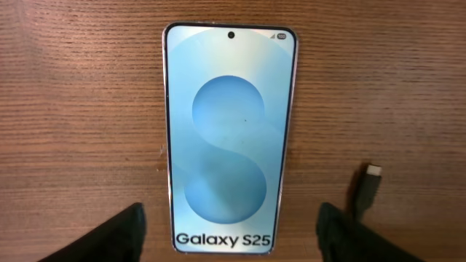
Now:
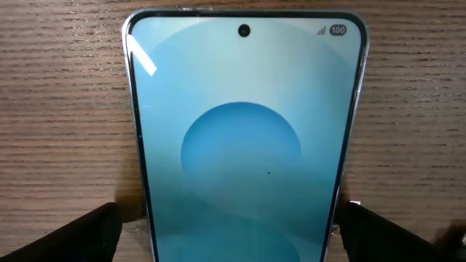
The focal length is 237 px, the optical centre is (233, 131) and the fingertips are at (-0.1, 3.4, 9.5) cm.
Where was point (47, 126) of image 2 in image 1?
[103, 92]
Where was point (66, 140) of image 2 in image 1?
[115, 101]
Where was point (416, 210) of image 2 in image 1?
[339, 152]
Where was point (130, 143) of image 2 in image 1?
[158, 103]
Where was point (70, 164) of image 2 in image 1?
[115, 118]
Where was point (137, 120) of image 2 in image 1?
[166, 86]
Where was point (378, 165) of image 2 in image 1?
[312, 120]
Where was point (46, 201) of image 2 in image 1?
[96, 145]
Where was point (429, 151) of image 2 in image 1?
[342, 112]
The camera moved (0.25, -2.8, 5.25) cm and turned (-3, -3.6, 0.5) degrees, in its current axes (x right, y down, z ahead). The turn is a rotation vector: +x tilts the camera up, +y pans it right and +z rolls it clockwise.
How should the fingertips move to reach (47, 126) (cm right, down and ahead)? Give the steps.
Match in image 1: (103, 92)
Lens distortion: small
Without the rotation = (103, 92) rotated by (3, 3.6, -0.5) degrees = (120, 82)
Shift in x = 120 − 47 = 73 px
Pixels from centre = 120 − 233 = -113 px
Depth = (focal length × move right − pixels from centre × move ahead) / shift = (237 × 0.25 − (-113) × 5.25) / 73 = (59.25 − (-593.25)) / 73 = 652.5 / 73 = 8.9 cm
Right of the camera = (x − centre x) × depth / focal length = (47 − 233) × 8.9 / 237 = -7.0 cm
Down from the camera = (y − centre y) × depth / focal length = (126 − 131) × 8.9 / 237 = -0.2 cm
From the fingertips = (right, down, depth) − fingertips = (-7.0, -0.2, 8.9) − (-0.1, 3.4, 9.5) = (-6.9, -3.6, -0.6) cm
Would the fingertips close on that exact spot? no
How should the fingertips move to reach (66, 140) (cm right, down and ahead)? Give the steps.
Match in image 1: (115, 101)
Lens distortion: small
Without the rotation = (115, 101) rotated by (3, 3.6, -0.5) degrees = (132, 90)
Shift in x = 132 − 66 = 66 px
Pixels from centre = 132 − 233 = -101 px
Depth = (focal length × move right − pixels from centre × move ahead) / shift = (237 × 0.25 − (-101) × 5.25) / 66 = (59.25 − (-530.25)) / 66 = 589.5 / 66 = 8.9 cm
Right of the camera = (x − centre x) × depth / focal length = (66 − 233) × 8.9 / 237 = -6.3 cm
Down from the camera = (y − centre y) × depth / focal length = (140 − 131) × 8.9 / 237 = 0.3 cm
From the fingertips = (right, down, depth) − fingertips = (-6.3, 0.3, 8.9) − (-0.1, 3.4, 9.5) = (-6.2, -3.1, -0.6) cm
Would the fingertips close on that exact spot? no
